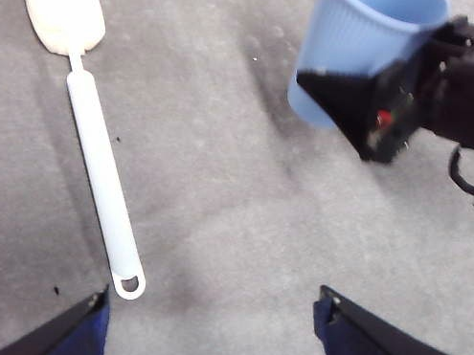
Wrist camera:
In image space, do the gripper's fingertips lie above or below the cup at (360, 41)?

below

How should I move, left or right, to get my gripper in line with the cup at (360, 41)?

right

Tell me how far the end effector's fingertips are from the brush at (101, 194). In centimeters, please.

17

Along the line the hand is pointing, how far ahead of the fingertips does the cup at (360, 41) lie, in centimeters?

18

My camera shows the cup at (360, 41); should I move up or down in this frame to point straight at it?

up

